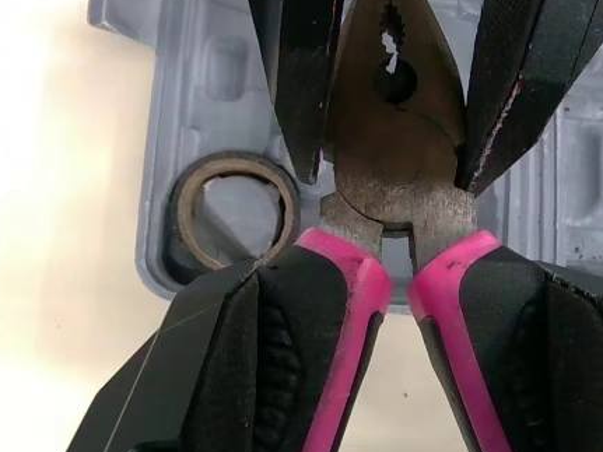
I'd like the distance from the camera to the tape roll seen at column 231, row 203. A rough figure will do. 0.19 metres.
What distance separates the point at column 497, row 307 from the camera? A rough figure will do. 0.08 metres.
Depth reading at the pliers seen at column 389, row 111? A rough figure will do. 0.10 metres.
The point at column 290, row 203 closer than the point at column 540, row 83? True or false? False.
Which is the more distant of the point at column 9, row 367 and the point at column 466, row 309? The point at column 9, row 367.
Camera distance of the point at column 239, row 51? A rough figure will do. 0.20 metres.
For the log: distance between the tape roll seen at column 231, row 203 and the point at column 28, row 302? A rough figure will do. 0.07 metres.
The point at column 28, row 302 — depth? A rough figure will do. 0.19 metres.
